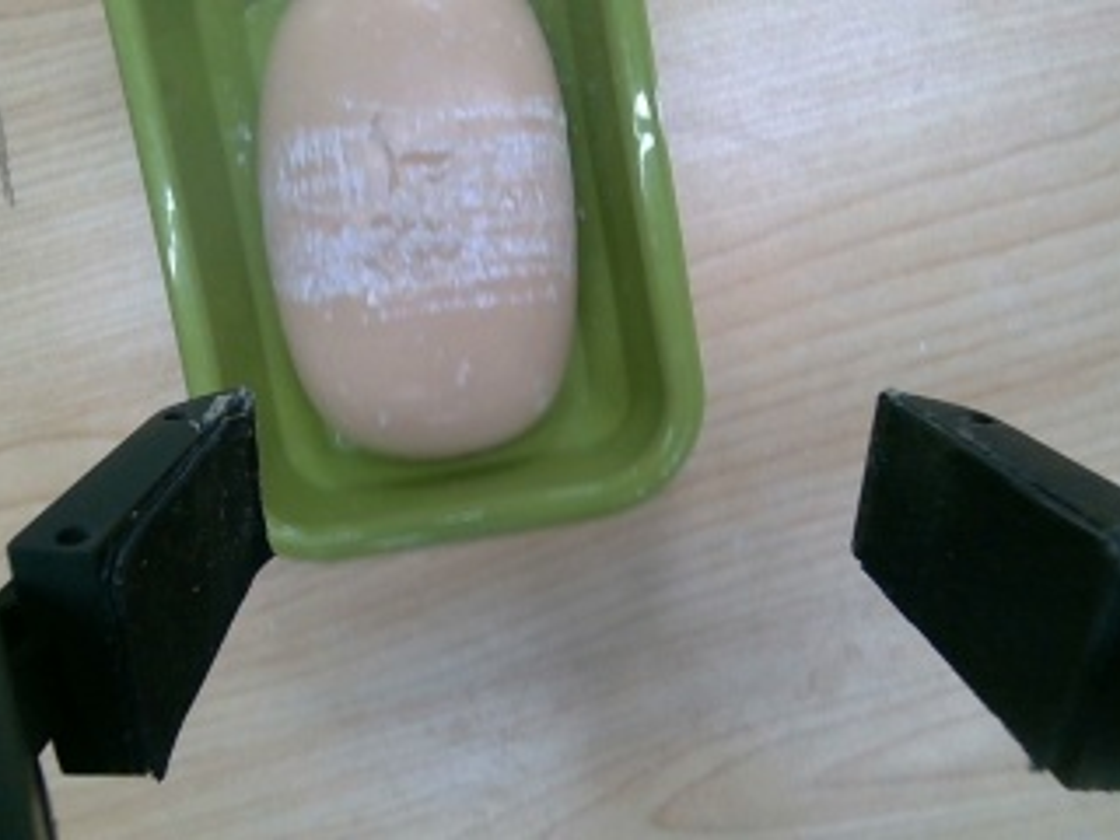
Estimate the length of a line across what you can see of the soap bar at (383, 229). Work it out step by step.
Actual size ≈ 5.6 cm
Edge pixels: (264, 229), (572, 229)
Size in pixels = 572 - 264 = 308 px
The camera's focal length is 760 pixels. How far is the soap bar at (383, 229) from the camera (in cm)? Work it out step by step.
Distance from the camera = focal length · actual size / size in pixels = 760 · 5.6 / 308 = 13.8 cm
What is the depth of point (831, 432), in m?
0.17
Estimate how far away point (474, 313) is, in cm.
13.6
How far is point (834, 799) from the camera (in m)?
0.18
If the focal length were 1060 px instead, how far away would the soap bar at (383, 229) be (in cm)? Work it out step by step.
Distance from the camera = focal length · actual size / size in pixels = 1060 · 5.6 / 308 = 19.3 cm
